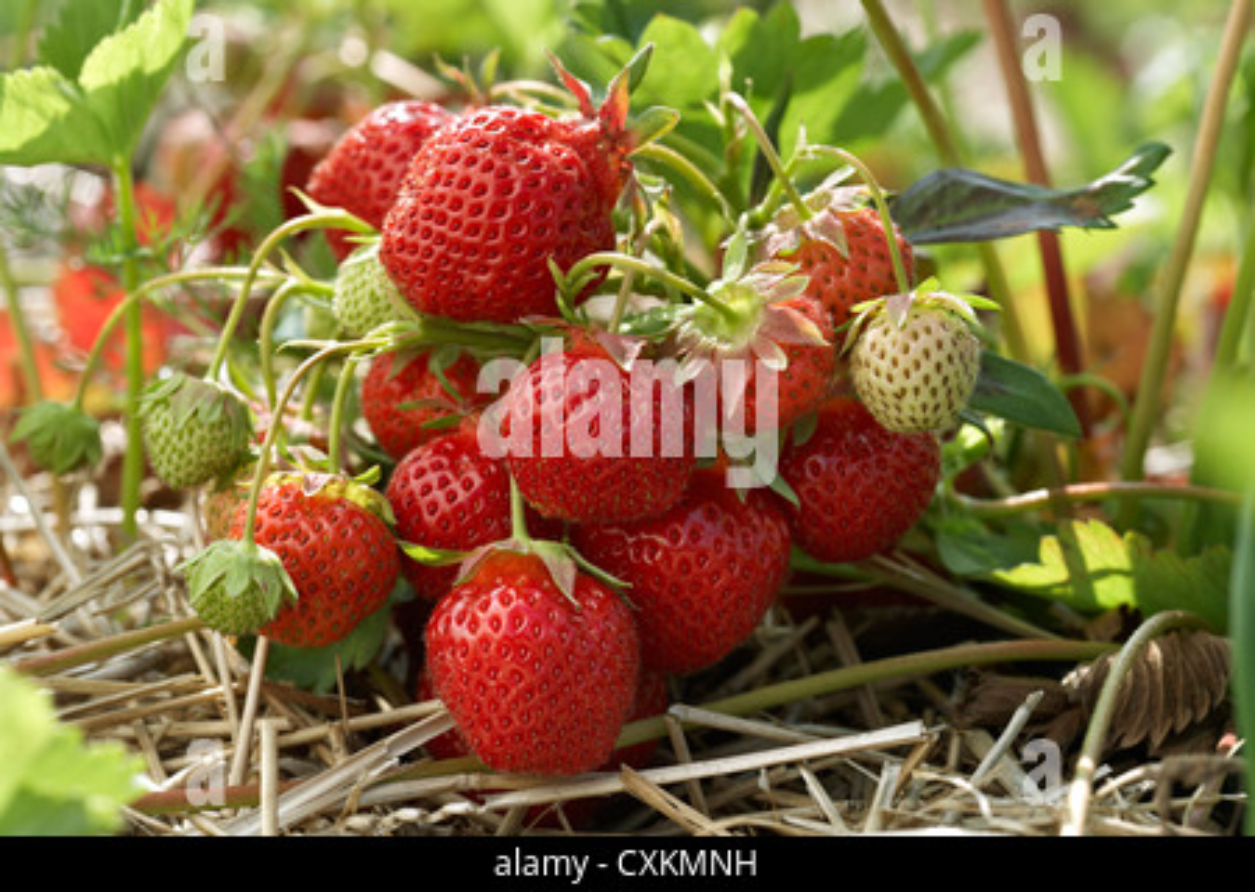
greater camera distance (the strawberry calyx at (536, 547), the strawberry stem at (132, 349)) = The strawberry stem
the unripe white strawberry at (916, 360) grasp width = 2.2 centimeters
object length the strawberry calyx at (536, 547) = 3.5 centimeters
the ripe strawberry cluster span across = 12.5 centimeters
the strawberry stem at (132, 349) overall length = 7.2 centimeters
